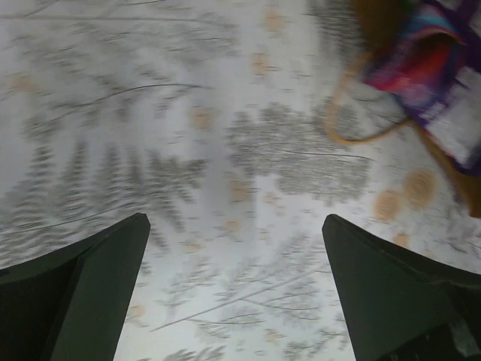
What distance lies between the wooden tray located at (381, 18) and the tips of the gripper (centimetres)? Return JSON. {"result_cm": 22.6}
